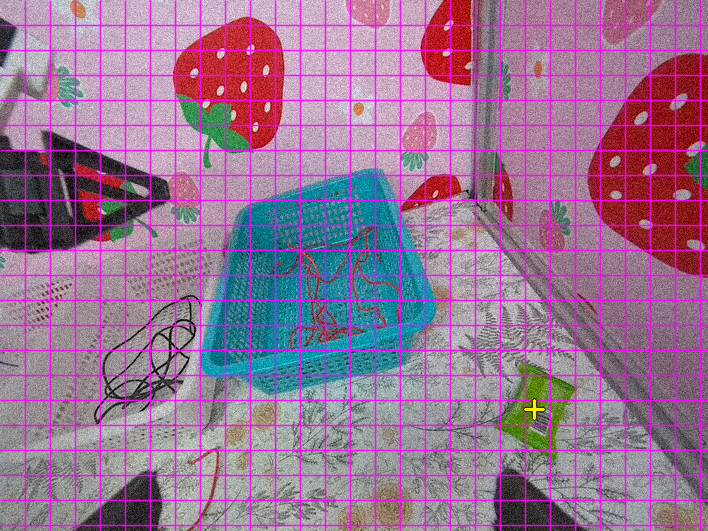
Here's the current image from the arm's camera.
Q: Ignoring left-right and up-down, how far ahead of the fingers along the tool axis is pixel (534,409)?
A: 19.9 cm
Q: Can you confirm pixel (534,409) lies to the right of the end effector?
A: yes
